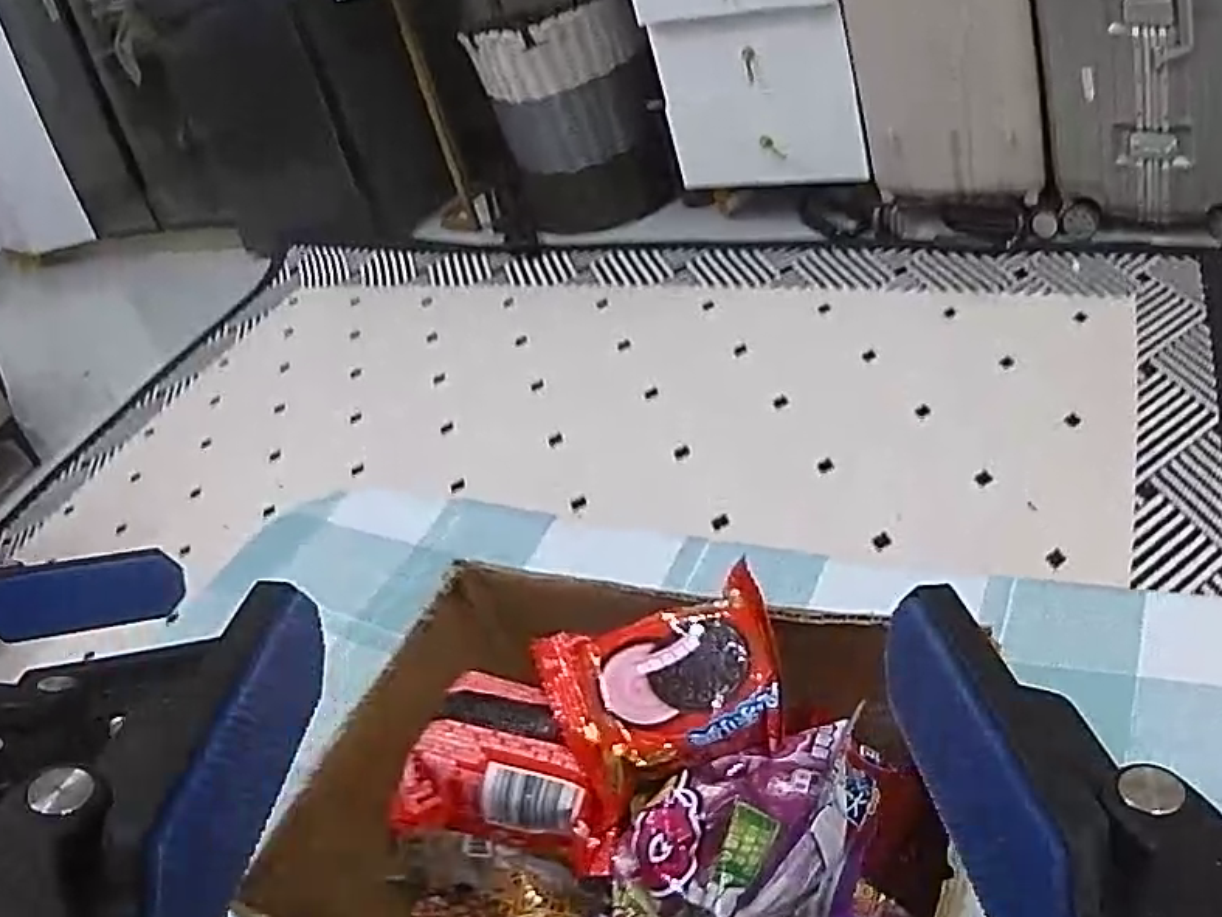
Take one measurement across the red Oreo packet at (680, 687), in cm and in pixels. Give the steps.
True size ~ 6.9 cm
Edges: (561, 736), (774, 649)
Size in pixels = sqrt((774 - 561)**2 + (736 - 649)**2) = 230 px
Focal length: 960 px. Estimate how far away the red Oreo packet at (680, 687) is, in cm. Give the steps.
Distance = focal length * true size / size in pixels = 960 * 6.9 / 230 = 28.8 cm
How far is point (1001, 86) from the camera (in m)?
1.44
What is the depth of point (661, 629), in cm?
29.0
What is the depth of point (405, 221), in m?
2.28
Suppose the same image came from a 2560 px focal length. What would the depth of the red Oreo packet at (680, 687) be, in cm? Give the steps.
Distance = focal length * true size / size in pixels = 2560 * 6.9 / 230 = 76.8 cm
